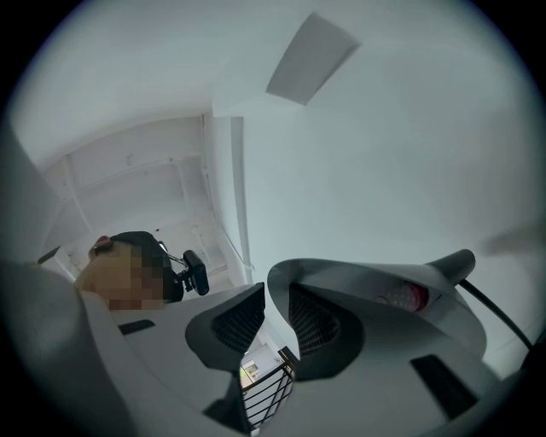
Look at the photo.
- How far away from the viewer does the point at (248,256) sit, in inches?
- Roughly 44.5 inches from the viewpoint.
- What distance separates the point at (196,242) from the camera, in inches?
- It's roughly 71.4 inches from the lens.
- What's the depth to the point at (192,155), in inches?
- It's roughly 47.2 inches from the lens.
